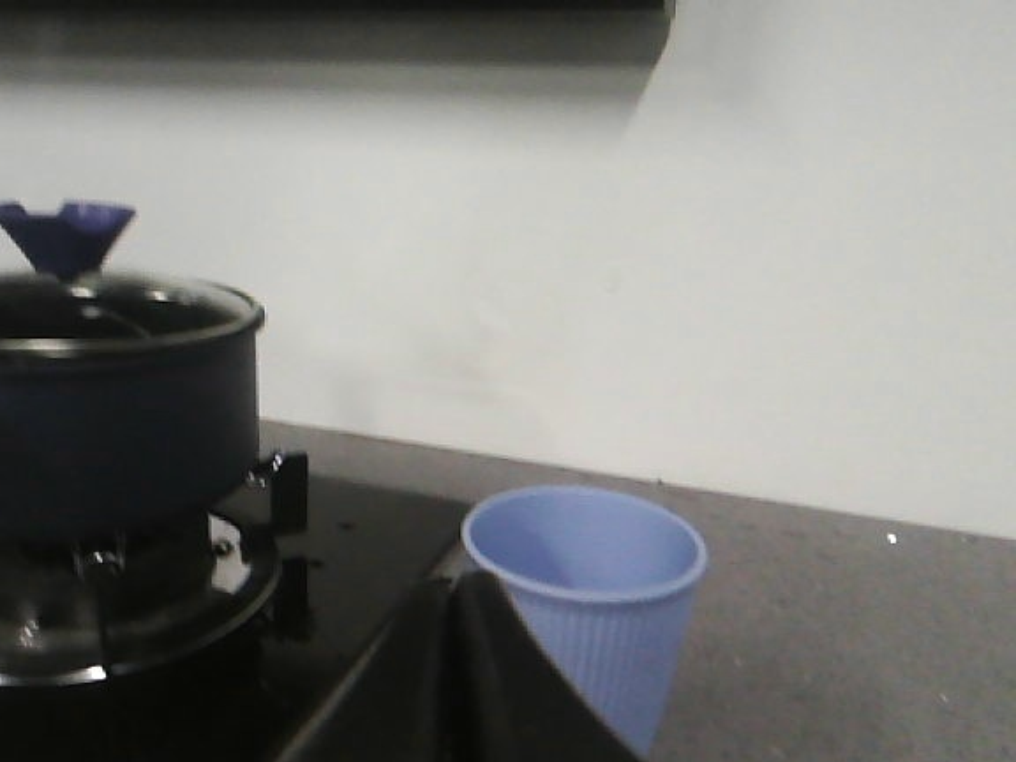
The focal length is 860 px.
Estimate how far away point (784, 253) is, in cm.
54.0
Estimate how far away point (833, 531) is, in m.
0.540
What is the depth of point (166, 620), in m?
0.404
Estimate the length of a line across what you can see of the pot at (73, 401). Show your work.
Real size ≈ 15.5 cm
Edge pixels: (74, 205), (74, 542)
Size in the image = 542 - 205 = 337 px
